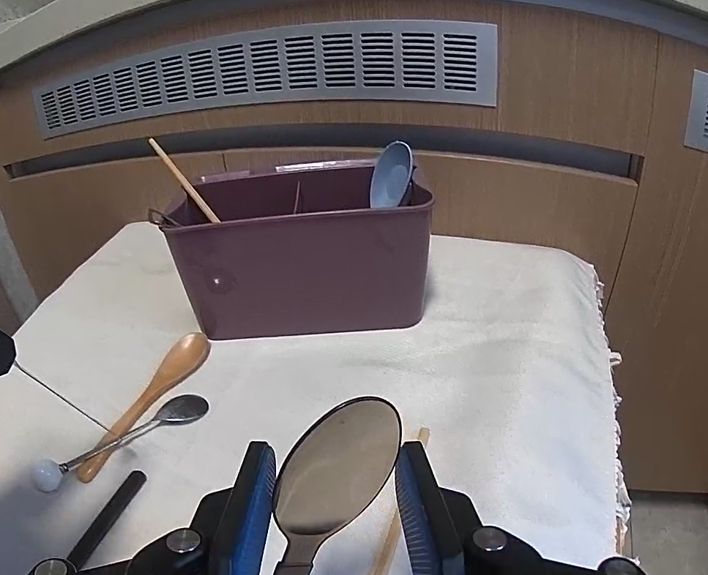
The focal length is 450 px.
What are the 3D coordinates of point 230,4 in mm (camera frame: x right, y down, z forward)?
(-119, -291, 378)

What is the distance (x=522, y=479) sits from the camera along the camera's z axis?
223 millimetres

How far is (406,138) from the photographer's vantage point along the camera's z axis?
42.7 cm

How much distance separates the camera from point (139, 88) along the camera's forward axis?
1.476 feet

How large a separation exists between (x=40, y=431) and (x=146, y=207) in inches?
13.92

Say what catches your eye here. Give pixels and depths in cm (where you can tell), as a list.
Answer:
- ball-ended metal spoon (132,434): 26.8 cm
- large dark translucent spoon (337,478)
- white cloth (484,353): 31.2 cm

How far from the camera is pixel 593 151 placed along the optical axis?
0.379 metres

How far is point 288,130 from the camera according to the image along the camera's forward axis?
45.2 centimetres

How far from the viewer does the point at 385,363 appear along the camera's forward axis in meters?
0.315

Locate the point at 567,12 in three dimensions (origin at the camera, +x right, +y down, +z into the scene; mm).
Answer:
(187, -247, 310)

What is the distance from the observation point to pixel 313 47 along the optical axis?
1.277 feet

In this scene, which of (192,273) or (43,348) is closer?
(192,273)

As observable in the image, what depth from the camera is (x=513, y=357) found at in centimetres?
30.4

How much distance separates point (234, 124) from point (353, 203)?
19.4 centimetres

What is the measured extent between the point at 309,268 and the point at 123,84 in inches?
14.39

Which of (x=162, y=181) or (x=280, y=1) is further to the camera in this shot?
(x=162, y=181)

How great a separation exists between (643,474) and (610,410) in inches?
19.66

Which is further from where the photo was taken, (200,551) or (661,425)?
(661,425)
